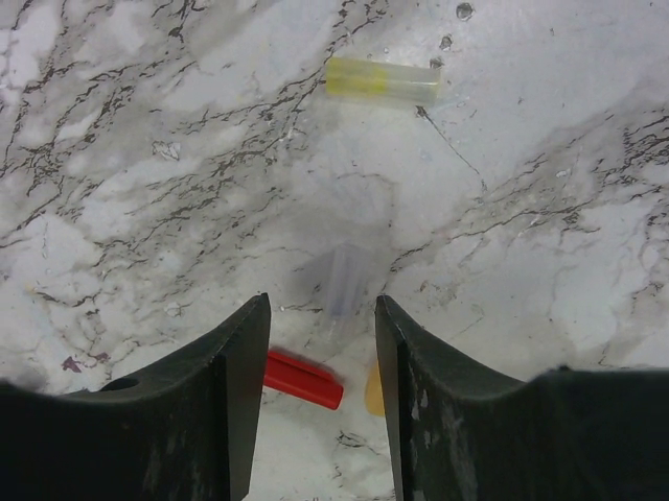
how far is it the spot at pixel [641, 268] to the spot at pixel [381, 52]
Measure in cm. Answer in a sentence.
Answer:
The vector from the spot at pixel [641, 268] to the spot at pixel [381, 52] has a length of 13.2cm.
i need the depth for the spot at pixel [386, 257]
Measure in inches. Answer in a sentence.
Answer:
The camera is separated from the spot at pixel [386, 257] by 6.6in.
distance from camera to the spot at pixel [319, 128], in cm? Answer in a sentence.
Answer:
From where the picture was taken, the spot at pixel [319, 128] is about 15.5cm away.
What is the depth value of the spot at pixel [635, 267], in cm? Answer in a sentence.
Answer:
The range from the camera to the spot at pixel [635, 267] is 16.1cm.
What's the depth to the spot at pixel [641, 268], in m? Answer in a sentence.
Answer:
The spot at pixel [641, 268] lies at roughly 0.161m from the camera.
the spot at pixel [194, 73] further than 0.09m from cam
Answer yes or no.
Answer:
yes
